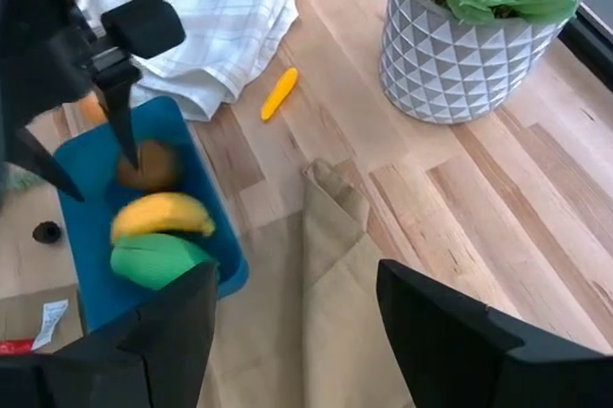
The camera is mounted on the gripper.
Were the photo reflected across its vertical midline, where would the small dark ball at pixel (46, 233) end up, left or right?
right
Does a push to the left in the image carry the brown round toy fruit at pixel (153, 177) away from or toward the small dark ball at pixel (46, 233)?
toward
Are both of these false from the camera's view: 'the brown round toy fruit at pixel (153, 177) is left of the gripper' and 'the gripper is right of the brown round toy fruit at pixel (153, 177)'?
no
